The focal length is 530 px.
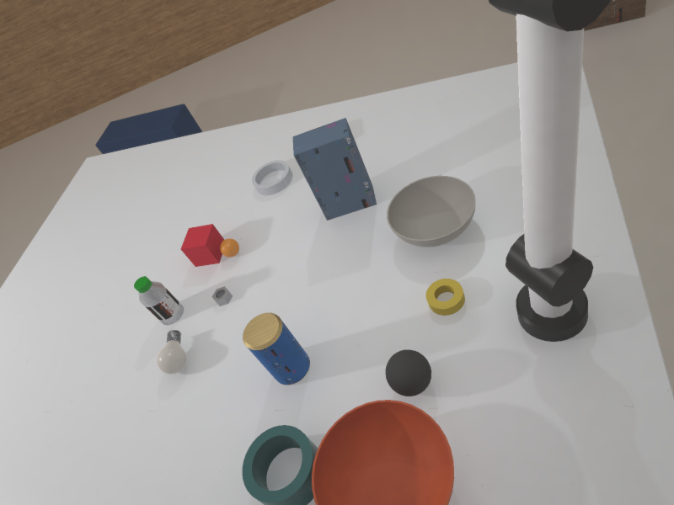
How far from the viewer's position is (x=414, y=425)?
725mm

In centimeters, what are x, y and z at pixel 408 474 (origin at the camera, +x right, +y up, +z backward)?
(9.5, -29.7, -71.0)

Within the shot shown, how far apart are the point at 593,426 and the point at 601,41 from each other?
7.731ft

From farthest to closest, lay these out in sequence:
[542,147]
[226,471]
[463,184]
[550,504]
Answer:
[463,184]
[226,471]
[550,504]
[542,147]

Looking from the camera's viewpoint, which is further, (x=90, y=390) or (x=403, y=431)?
(x=90, y=390)

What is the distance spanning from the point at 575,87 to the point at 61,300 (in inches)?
45.58

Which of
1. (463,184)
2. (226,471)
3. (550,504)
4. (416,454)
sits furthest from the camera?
(463,184)

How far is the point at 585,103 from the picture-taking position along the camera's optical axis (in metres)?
1.061

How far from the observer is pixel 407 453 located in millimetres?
727

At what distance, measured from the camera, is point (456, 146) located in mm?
1109

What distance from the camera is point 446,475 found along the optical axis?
0.667m

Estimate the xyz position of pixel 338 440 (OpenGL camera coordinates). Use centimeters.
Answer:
(0.2, -26.2, -73.9)

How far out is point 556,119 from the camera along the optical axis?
517 mm

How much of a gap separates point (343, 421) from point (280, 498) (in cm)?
12.8

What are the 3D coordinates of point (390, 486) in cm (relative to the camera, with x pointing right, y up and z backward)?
(7.1, -31.2, -70.7)

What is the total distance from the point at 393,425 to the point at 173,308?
1.689 ft

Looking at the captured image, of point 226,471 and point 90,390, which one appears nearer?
point 226,471

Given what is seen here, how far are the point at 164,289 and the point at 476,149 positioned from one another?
2.230 feet

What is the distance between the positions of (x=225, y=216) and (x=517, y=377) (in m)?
0.745

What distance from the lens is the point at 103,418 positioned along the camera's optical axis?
957 millimetres

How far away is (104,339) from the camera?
109.3 centimetres

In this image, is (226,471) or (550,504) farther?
(226,471)

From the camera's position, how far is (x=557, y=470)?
2.154 ft
